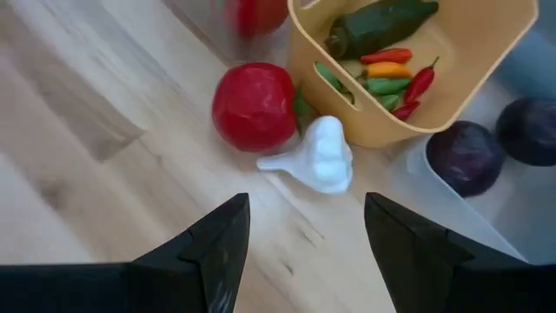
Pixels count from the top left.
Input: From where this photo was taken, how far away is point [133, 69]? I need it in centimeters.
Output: around 24.3 centimeters
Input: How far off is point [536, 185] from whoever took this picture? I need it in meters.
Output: around 0.269 meters
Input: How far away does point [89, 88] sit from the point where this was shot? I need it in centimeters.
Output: around 23.2 centimeters
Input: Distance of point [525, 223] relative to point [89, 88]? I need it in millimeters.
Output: around 400 millimeters
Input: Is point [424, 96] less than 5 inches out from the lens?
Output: nope
